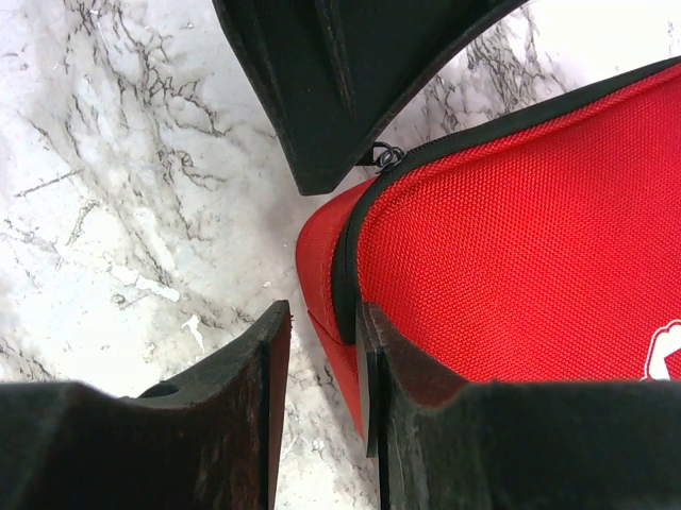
the surface at <76, 245> vs the surface at <170, 391> closest - The surface at <170, 391>.
closer: the surface at <649, 168> or the surface at <478, 442> - The surface at <478, 442>.
the surface at <332, 16> depth from viewpoint - 10.4cm.
the surface at <411, 97> distance to camera - 11.8cm.
